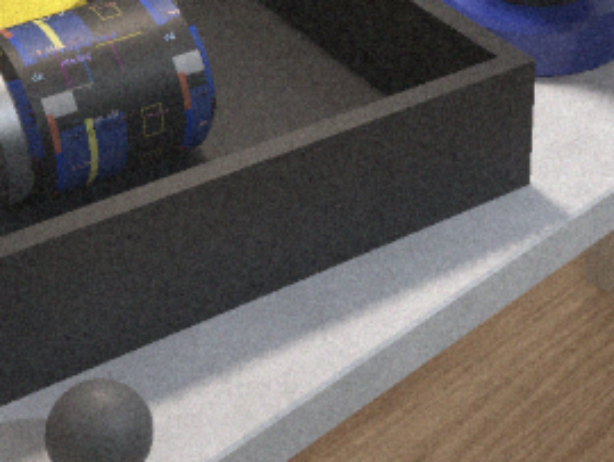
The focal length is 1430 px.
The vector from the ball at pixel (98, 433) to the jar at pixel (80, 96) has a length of 20 cm.
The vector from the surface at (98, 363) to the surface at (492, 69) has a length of 23 cm.
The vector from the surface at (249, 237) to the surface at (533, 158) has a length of 19 cm.
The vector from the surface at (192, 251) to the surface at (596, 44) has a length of 31 cm.
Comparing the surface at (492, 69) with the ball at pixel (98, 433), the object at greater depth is the surface at (492, 69).
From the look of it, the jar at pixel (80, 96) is 70 cm from the camera.
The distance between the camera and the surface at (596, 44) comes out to 83 cm.
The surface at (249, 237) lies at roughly 66 cm from the camera.
